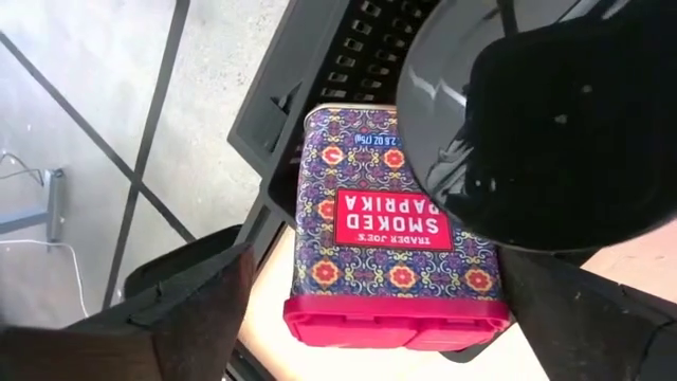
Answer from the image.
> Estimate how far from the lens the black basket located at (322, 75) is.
14 cm
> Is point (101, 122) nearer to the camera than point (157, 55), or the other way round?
Point (157, 55)
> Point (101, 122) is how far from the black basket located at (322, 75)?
209 cm
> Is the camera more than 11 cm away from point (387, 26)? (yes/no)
Yes
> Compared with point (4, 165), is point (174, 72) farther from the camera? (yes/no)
No
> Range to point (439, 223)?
10 cm
